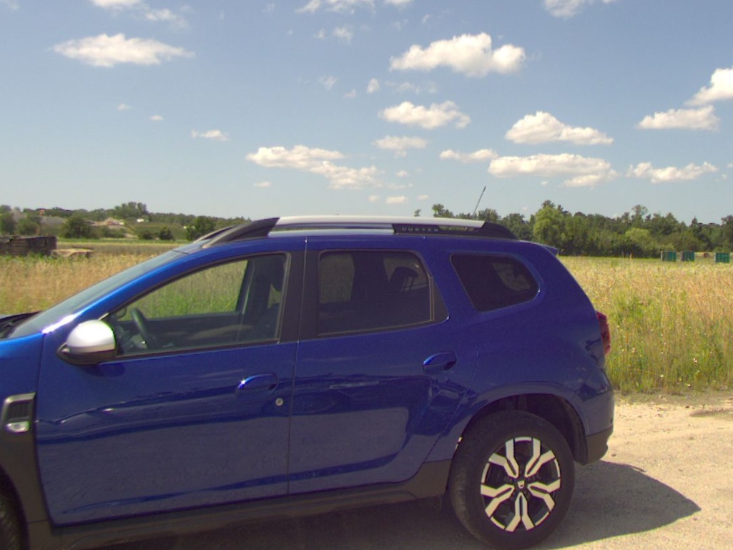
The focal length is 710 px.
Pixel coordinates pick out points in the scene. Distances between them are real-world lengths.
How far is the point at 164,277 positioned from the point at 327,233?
81cm

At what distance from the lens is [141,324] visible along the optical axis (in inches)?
180

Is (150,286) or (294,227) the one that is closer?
(150,286)

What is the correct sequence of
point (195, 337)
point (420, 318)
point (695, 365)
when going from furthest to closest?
1. point (695, 365)
2. point (195, 337)
3. point (420, 318)

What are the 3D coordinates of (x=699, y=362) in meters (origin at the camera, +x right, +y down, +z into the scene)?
(4.03, 1.02, 8.39)

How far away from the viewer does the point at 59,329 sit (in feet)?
10.2

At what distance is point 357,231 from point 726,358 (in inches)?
263

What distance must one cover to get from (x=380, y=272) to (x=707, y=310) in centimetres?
668

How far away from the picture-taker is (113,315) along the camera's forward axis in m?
3.19

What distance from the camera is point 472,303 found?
3.68 metres

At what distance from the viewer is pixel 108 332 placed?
3180 millimetres

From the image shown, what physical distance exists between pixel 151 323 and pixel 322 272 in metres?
1.61

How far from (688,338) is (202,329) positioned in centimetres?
661

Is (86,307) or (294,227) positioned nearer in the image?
(86,307)

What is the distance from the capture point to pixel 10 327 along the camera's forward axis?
11.4 ft

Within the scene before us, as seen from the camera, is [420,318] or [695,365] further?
[695,365]

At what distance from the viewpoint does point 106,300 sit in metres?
3.20

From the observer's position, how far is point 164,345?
4527 millimetres

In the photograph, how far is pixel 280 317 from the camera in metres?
3.30

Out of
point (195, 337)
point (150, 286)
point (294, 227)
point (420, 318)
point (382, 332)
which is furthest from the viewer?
point (382, 332)

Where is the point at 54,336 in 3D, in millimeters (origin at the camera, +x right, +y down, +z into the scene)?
(-1303, 244, 3082)

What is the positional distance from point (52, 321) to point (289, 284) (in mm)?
1012

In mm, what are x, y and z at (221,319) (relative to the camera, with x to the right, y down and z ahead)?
(-923, 270, 4617)
